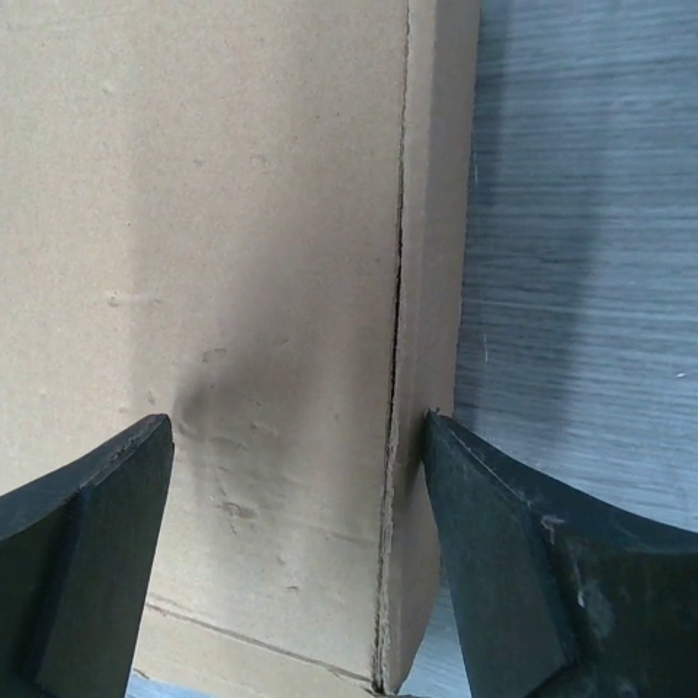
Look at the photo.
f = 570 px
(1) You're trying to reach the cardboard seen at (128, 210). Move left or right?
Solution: left
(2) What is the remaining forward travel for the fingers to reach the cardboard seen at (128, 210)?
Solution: 4.5 cm
